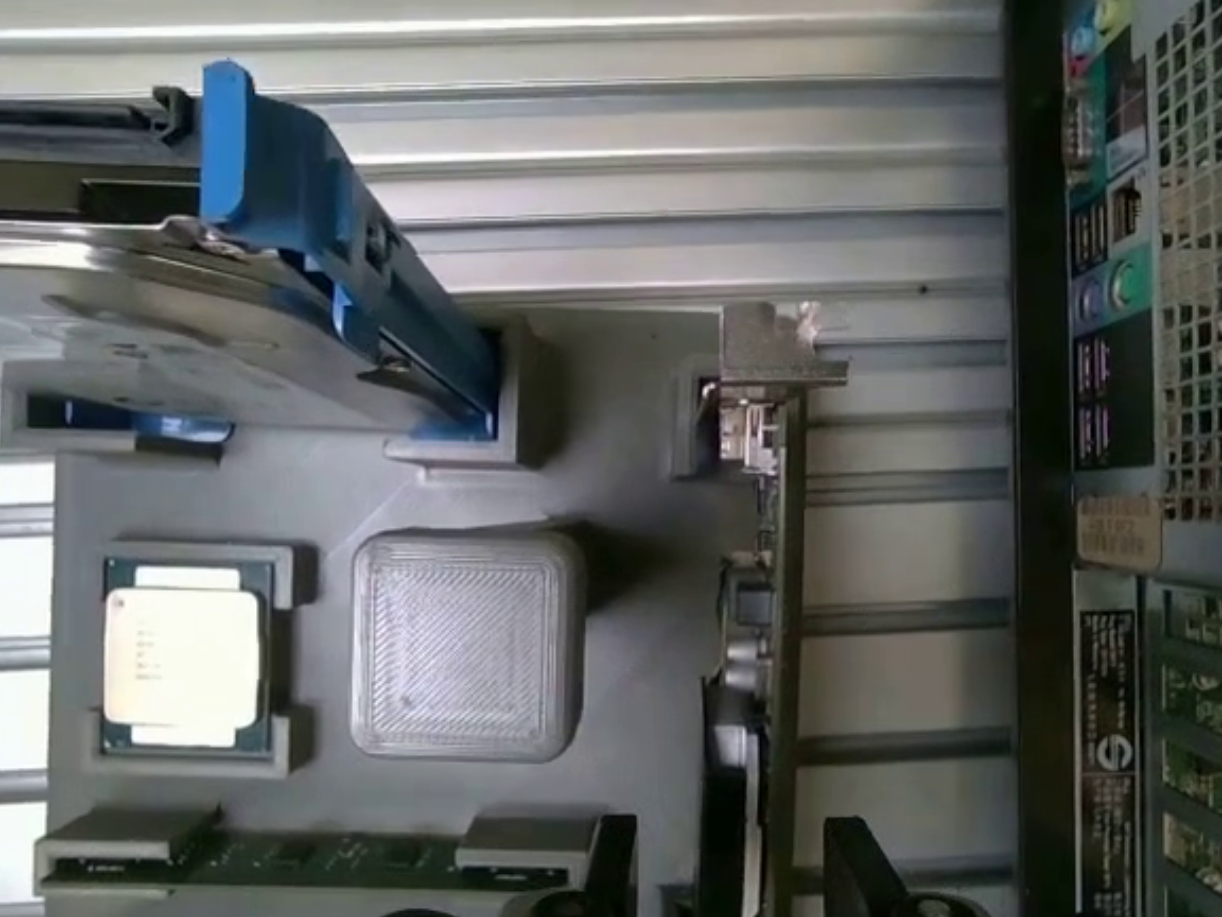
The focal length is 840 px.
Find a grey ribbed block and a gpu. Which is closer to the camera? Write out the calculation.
Grey ribbed block: at (463, 646), depth ≈ 10.3 cm
Gpu: at (758, 637), depth ≈ 17.8 cm
Compare the depths: 10.3 < 17.8
Answer: grey ribbed block
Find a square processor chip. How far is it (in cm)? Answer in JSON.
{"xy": [187, 654], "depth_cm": 22.7}
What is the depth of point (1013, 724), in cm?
25.3
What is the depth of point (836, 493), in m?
0.252
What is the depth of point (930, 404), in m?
0.252
